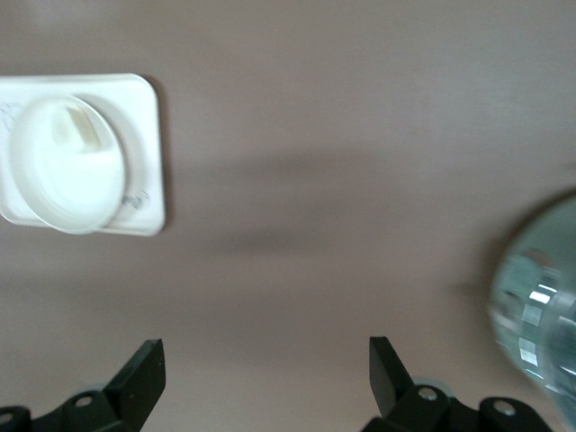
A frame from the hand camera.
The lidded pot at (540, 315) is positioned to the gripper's right.
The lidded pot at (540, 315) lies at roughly 30.1 cm from the camera.
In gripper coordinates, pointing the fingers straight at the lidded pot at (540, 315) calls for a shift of 23.1 cm right and 4.2 cm down.
